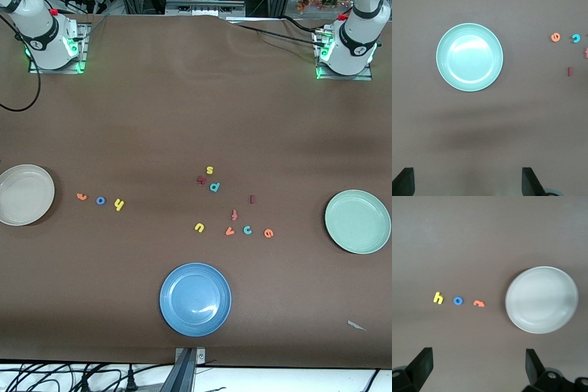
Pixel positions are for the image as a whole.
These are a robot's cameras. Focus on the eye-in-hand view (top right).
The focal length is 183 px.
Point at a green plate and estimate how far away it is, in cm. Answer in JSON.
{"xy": [468, 56], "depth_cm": 55.5}
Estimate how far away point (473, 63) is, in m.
0.56
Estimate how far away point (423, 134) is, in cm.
60.7
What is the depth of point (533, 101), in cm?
59.2
